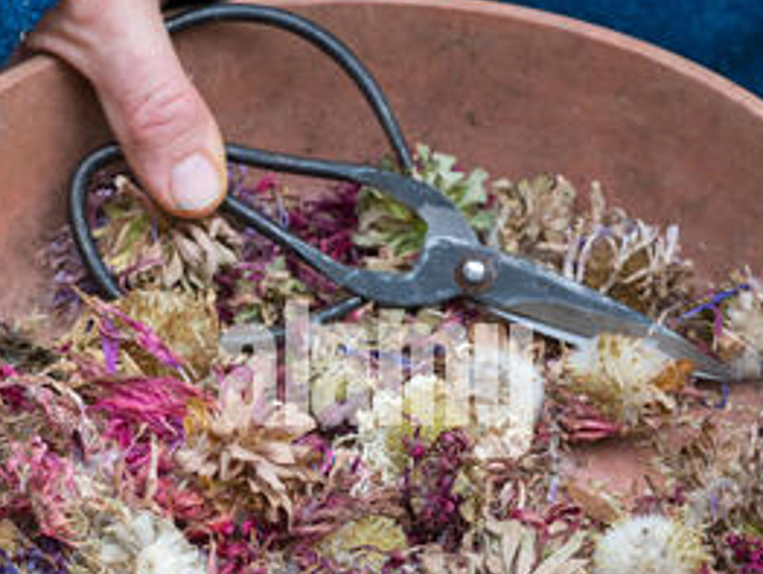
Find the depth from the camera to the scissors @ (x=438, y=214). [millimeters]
approximately 626 mm
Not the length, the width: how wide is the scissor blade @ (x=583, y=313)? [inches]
approximately 0.5 in
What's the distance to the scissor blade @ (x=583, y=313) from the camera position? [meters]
approximately 0.617 m
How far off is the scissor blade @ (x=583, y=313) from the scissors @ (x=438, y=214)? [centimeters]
approximately 4.5 cm
